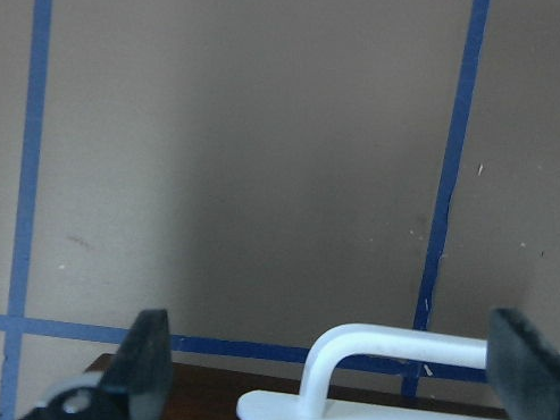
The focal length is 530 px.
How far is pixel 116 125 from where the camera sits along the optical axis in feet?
0.99

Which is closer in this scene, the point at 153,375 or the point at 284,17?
the point at 153,375

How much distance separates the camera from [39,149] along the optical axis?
0.30 m

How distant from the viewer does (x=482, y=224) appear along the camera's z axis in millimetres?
314

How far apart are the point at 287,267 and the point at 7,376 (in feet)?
0.59

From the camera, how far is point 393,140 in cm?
30.5

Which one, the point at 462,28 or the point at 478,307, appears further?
the point at 478,307

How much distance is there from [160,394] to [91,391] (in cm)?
3.5

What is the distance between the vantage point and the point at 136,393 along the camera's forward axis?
116mm

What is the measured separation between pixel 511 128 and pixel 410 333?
0.572 feet

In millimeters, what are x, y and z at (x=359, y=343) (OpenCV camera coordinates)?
(27, 45, 179)

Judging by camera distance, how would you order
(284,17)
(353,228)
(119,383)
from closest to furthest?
(119,383) < (284,17) < (353,228)

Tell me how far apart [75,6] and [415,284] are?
251mm

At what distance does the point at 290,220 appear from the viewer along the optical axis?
31.1 centimetres

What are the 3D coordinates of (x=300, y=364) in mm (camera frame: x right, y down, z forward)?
(12, 93, 325)

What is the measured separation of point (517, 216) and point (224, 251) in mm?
175

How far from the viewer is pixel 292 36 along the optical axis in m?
0.29

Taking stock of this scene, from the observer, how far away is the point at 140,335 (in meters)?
0.13

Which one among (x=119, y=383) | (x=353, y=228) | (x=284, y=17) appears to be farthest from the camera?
(x=353, y=228)

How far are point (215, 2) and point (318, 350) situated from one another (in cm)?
20.2

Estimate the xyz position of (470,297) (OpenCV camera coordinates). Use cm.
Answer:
(11.5, 5.3, 32.1)

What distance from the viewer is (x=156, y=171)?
30.6 centimetres

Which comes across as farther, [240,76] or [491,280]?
[491,280]
